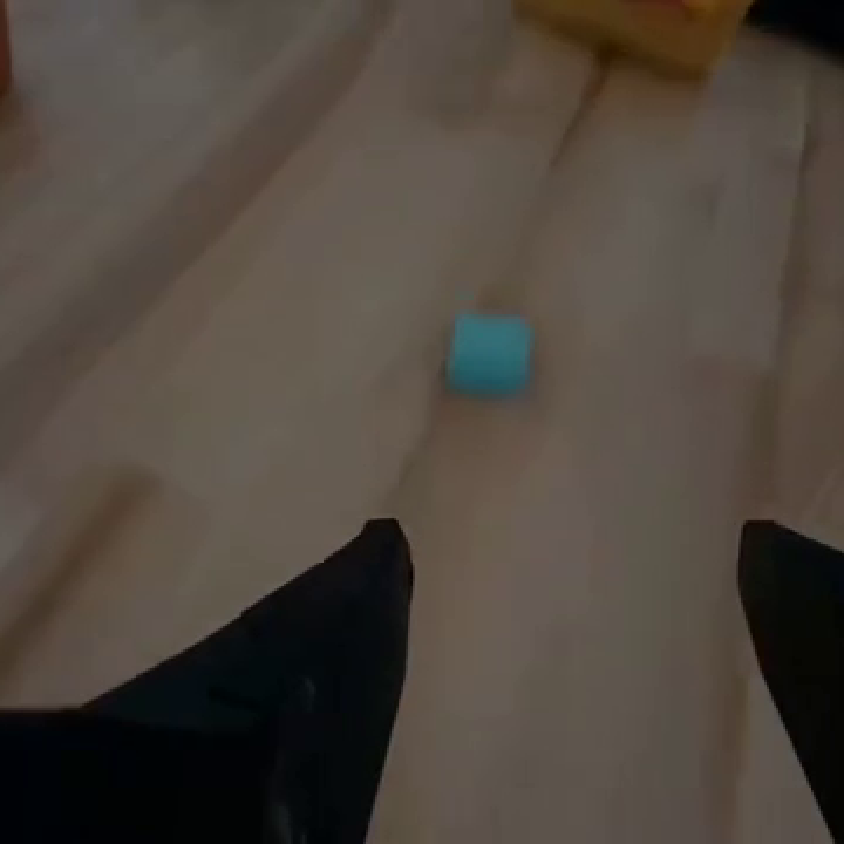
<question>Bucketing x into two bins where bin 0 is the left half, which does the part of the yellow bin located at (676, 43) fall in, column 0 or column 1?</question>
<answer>column 1</answer>
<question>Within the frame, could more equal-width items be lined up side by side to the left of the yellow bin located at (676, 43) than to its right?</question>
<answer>yes</answer>
